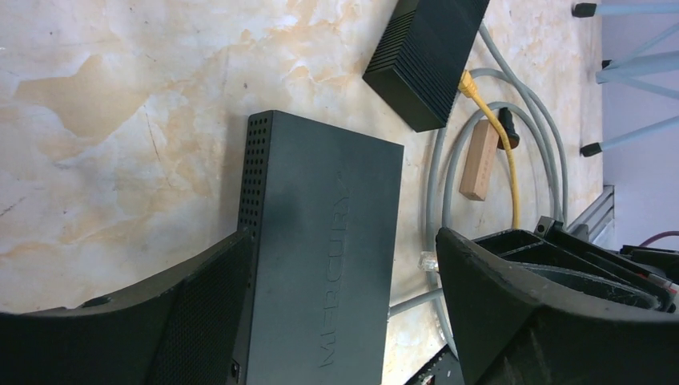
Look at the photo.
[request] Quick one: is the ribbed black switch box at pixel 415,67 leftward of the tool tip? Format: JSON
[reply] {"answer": false}
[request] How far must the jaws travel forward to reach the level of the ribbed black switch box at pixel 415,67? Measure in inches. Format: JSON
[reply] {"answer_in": 5.2}
